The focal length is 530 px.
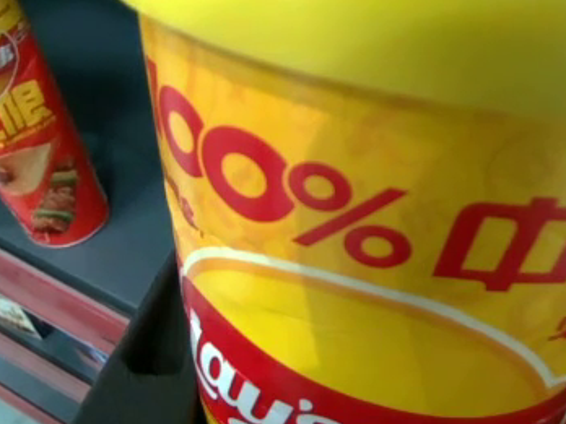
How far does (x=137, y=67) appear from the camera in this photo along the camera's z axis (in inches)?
22.73

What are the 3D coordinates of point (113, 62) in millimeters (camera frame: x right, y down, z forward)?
(-183, -161, 583)

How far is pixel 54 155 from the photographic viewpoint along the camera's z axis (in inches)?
14.33

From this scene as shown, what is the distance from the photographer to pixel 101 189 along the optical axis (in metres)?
0.432

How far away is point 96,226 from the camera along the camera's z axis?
0.427 metres

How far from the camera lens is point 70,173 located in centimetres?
38.3

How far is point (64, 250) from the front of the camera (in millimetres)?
418

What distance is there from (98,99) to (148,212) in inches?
6.65

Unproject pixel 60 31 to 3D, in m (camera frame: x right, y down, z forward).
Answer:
(-0.248, -0.202, 0.607)

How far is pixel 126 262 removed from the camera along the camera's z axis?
0.408 m

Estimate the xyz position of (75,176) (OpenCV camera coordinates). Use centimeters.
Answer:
(-14.9, -2.5, 38.8)

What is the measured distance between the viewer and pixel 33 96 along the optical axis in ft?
1.077

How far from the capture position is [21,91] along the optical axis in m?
0.320
